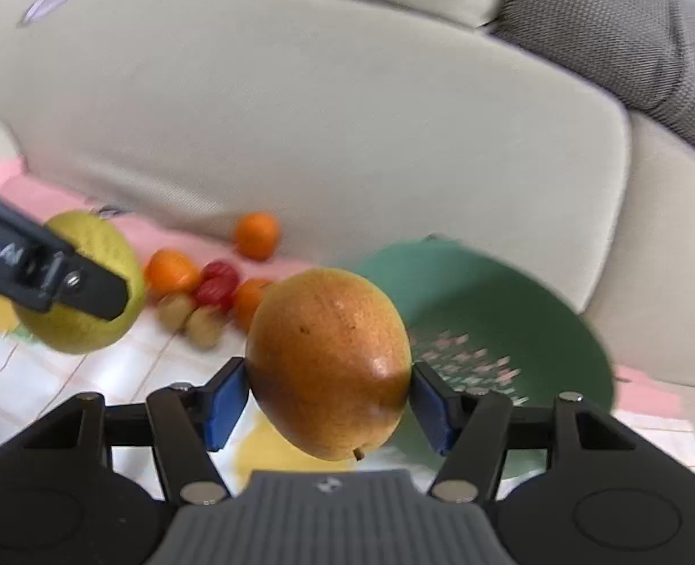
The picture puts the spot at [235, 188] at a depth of 17.3 in.
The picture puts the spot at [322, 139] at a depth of 16.5 in.
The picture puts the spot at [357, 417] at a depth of 4.6 in.
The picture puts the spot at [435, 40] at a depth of 15.9 in.
